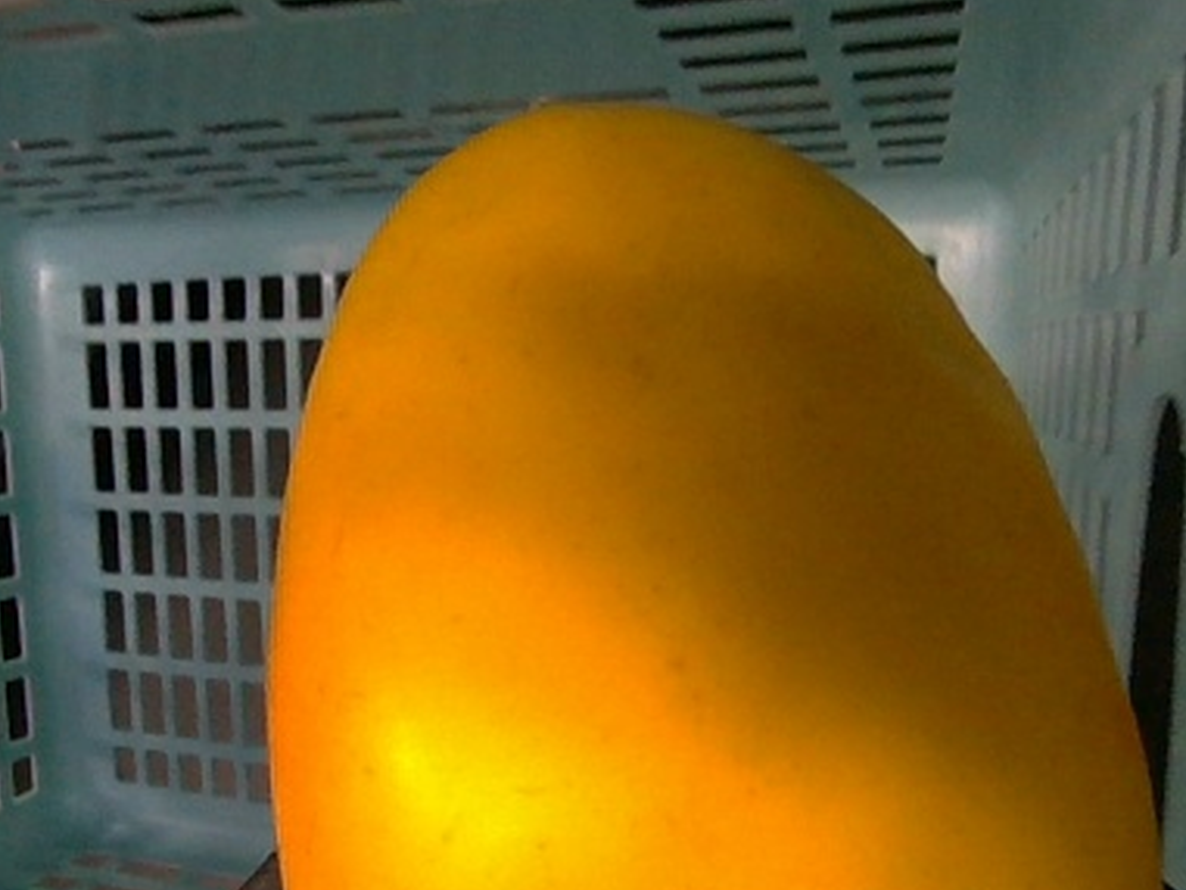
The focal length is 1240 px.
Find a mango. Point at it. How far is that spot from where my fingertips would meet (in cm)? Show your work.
Where the fingertips would meet: pixel (664, 831), depth: about 10.0 cm
Mango: pixel (723, 729), depth: about 6.2 cm
Forward = object depth - fingertip depth = 6.2 - 10.0 = -3.8 cm
Right of the fingertips: about 0.0 cm
Down from the fingertips: about -1.4 cm
Straight-line distance = sqrt(forward^2 + right^2 + down^2) = sqrt((-3.8)^2 + 0.0^2 + (-1.4)^2) = 4.0 cm
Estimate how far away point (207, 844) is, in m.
0.41
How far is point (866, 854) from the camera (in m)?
0.06
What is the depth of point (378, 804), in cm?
6.5
